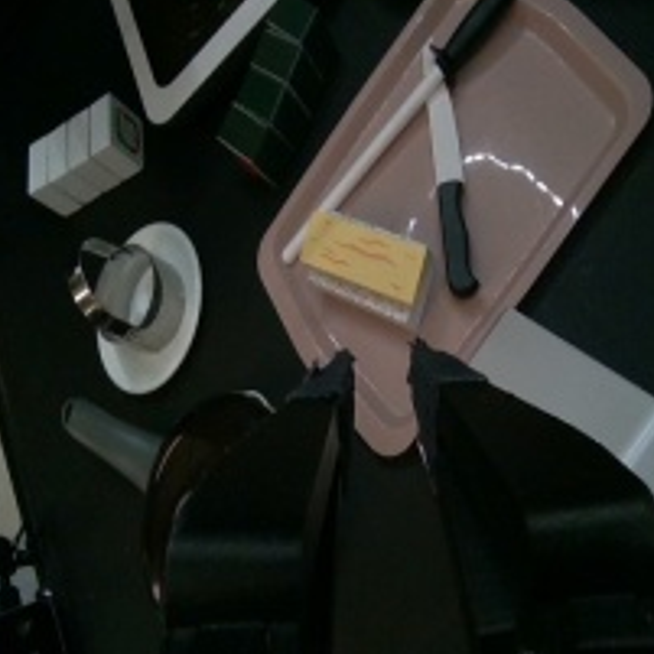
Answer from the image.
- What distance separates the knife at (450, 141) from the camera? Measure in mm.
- 314 mm
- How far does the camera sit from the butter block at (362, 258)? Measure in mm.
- 302 mm
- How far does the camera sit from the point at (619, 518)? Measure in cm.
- 5.5 cm
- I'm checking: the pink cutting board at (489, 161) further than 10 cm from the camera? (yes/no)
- yes
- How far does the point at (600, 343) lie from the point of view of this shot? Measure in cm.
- 26.8 cm
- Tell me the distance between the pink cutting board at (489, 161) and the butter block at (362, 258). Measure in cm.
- 9.3 cm
